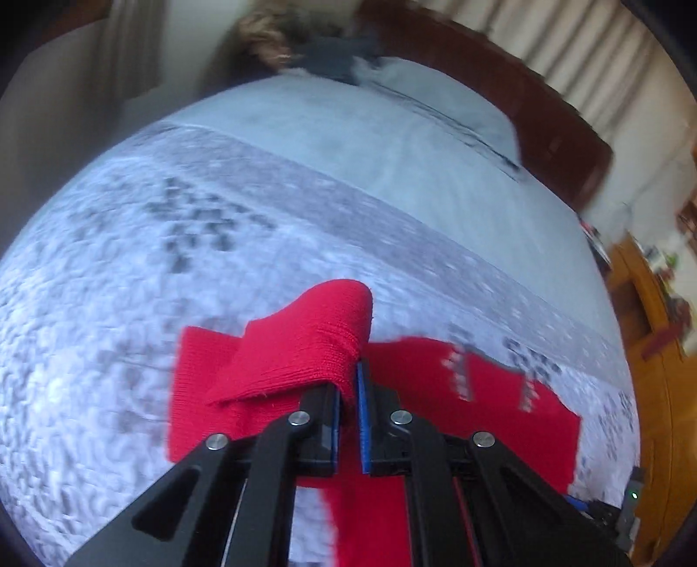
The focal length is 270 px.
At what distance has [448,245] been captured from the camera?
0.471m

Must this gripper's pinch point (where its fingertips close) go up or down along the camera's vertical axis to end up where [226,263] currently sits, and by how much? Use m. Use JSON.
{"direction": "up", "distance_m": 0.072}

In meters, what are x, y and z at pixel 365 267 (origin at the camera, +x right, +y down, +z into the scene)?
(0.025, -0.040, 0.359)

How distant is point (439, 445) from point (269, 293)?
24.8 cm

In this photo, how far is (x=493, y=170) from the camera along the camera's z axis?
0.850 metres

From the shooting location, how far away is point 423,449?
0.061 meters

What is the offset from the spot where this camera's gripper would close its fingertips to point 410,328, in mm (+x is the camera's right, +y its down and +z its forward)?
(81, 6, 205)

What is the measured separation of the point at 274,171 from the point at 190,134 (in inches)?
7.96

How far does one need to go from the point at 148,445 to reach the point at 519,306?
61.6cm

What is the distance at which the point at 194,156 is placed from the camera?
0.346 metres

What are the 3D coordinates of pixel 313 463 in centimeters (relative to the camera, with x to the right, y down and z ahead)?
(-0.9, 4.5, 6.2)

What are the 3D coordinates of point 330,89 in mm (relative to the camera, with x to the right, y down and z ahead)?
(-60, -735, 739)

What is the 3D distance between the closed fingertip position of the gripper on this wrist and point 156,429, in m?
0.180

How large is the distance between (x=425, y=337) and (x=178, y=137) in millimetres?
539

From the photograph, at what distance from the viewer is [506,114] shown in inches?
40.67

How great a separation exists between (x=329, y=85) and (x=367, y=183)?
2.130 ft

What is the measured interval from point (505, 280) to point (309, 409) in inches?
21.42

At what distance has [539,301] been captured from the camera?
1.671 ft

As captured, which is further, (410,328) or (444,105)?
(444,105)

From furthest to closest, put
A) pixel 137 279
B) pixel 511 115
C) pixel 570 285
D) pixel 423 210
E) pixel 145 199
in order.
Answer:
pixel 511 115, pixel 570 285, pixel 423 210, pixel 145 199, pixel 137 279

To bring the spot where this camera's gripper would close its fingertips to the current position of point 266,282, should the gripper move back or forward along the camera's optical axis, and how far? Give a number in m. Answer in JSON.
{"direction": "forward", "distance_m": 0.154}

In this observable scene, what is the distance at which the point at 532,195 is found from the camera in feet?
2.999

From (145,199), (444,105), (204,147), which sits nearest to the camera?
(145,199)

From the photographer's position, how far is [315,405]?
85 millimetres

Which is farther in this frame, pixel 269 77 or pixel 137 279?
pixel 269 77

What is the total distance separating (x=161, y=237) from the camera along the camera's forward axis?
10.06 inches
